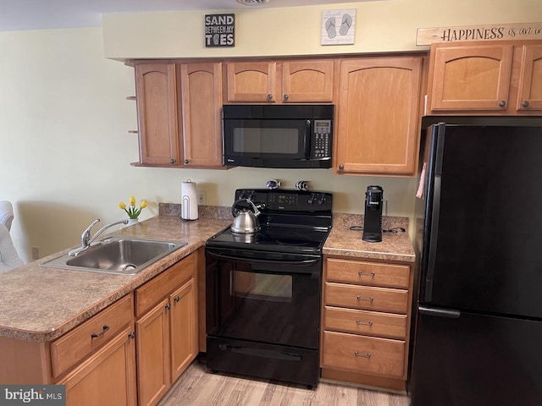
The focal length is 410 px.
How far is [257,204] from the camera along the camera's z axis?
2.87 metres

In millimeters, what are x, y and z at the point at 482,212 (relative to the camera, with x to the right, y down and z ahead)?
(988, 46, 1930)

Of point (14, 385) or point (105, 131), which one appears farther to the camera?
point (105, 131)

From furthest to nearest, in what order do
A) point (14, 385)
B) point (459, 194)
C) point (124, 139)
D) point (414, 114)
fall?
point (124, 139)
point (414, 114)
point (459, 194)
point (14, 385)

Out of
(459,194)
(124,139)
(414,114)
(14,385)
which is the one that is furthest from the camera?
(124,139)

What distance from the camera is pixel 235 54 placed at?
247 centimetres

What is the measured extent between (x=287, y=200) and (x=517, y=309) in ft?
4.82

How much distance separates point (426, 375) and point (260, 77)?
1908 mm

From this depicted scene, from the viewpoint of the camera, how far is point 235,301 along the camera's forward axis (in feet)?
8.07

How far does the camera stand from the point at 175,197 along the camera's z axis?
3139 millimetres

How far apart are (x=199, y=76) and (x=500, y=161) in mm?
1760

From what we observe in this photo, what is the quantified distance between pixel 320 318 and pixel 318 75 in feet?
4.66

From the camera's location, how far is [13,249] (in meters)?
3.05

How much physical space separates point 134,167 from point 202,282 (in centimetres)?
119

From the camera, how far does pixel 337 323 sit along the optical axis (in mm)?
2367

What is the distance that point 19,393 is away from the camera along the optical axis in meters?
1.42

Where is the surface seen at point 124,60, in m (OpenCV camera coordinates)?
(-0.95, -0.93, 2.69)

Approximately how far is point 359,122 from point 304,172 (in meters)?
0.57

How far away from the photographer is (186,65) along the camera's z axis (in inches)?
102

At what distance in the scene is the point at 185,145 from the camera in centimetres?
271

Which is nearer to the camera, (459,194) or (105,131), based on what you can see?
(459,194)

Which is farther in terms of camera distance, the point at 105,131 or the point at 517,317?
the point at 105,131

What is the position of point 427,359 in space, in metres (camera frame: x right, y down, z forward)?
(0.81, 0.81, 2.13)
